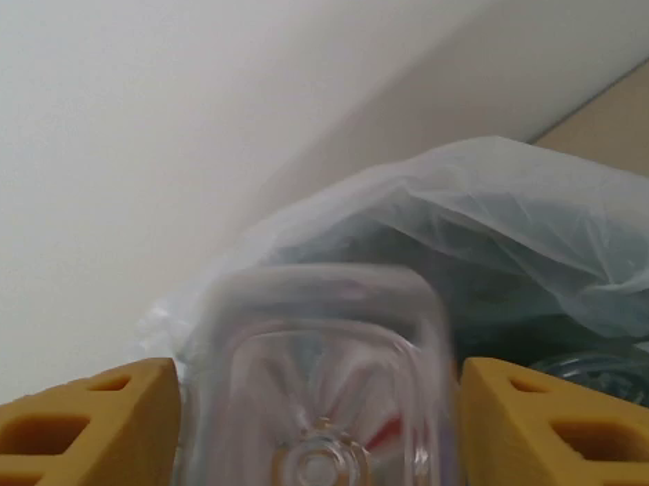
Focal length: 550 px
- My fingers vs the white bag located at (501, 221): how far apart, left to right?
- 4.8 cm right
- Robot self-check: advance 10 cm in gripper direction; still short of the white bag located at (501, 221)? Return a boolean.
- false
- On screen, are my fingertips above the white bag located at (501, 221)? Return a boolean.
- false
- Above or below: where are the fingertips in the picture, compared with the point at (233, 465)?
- above
